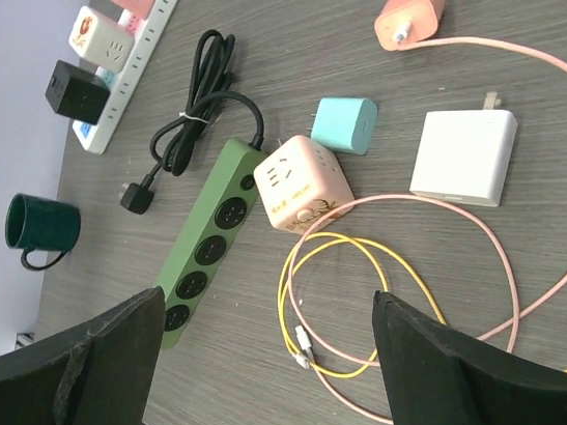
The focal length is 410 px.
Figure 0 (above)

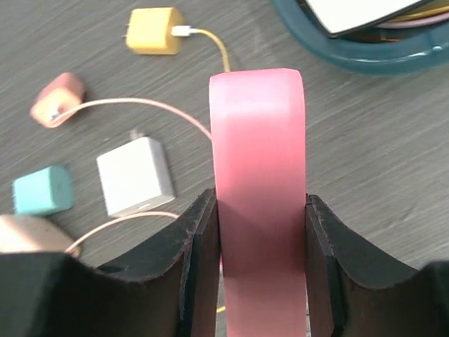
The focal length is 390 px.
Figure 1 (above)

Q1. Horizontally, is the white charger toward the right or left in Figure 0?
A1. right

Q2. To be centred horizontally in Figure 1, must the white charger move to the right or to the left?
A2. right

